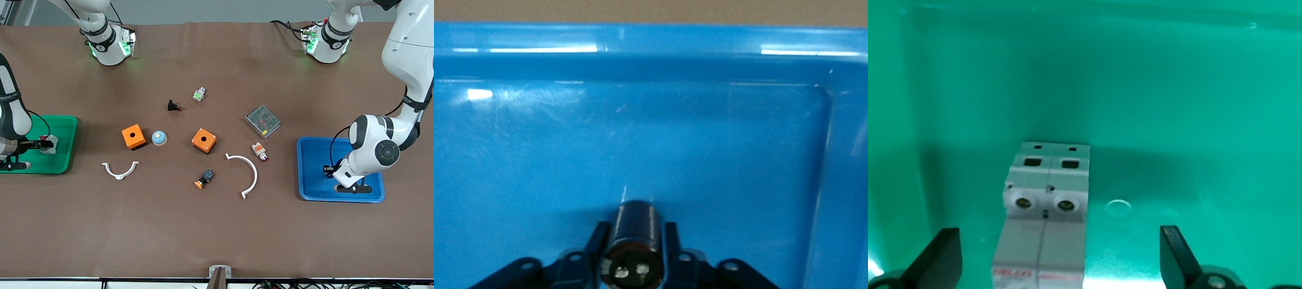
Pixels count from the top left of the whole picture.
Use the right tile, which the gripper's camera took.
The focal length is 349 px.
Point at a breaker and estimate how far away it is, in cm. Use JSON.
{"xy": [1045, 200], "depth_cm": 14.5}
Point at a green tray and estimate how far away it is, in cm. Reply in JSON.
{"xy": [1197, 70], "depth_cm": 16.0}
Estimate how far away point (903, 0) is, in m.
0.15
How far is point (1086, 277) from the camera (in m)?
0.22
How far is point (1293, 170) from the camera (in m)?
0.18
